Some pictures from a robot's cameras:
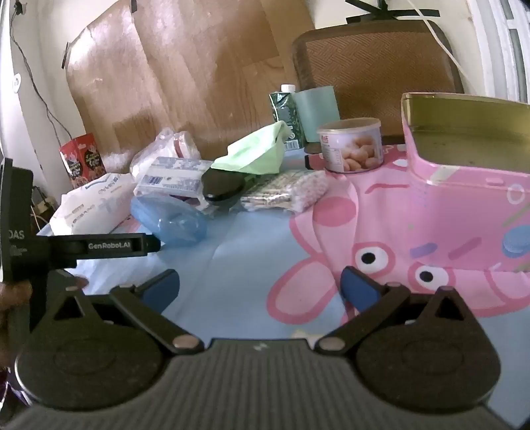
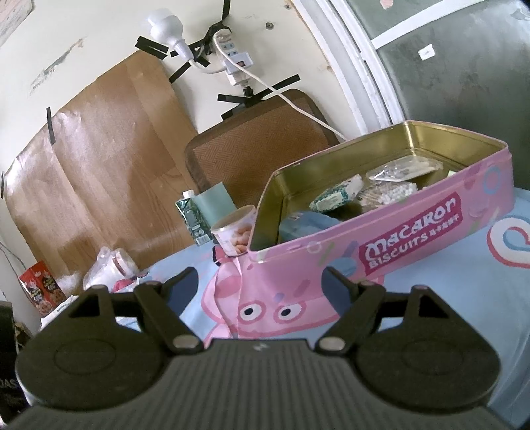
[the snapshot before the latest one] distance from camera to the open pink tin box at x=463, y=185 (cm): 9.5
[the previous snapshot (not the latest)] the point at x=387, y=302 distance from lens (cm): 7.3
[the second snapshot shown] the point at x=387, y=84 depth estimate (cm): 41.8
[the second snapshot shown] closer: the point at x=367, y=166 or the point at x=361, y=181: point at x=361, y=181
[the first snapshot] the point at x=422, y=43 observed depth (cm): 32.7
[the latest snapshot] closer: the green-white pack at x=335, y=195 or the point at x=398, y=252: point at x=398, y=252
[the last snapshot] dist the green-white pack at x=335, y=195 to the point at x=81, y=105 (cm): 69.8
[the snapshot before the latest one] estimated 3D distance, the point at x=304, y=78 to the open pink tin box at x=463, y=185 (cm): 44.6
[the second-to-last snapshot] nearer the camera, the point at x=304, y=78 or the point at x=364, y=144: point at x=364, y=144
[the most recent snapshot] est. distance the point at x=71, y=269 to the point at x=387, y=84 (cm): 104.4
